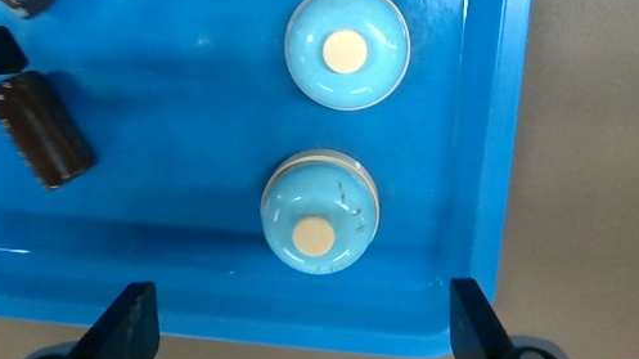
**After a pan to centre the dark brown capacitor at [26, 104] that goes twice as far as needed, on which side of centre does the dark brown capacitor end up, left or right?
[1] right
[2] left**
1

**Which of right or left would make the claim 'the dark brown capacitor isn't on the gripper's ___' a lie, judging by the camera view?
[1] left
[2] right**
1

